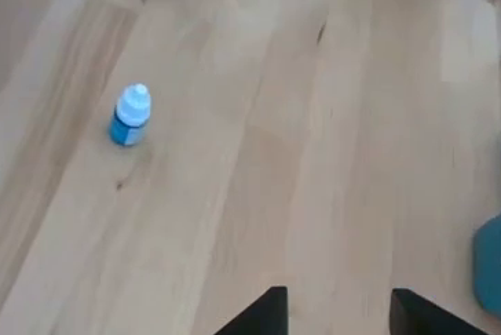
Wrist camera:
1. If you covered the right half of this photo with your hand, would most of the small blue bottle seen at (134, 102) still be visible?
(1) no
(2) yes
2
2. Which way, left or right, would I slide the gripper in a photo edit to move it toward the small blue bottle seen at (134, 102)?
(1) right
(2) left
2
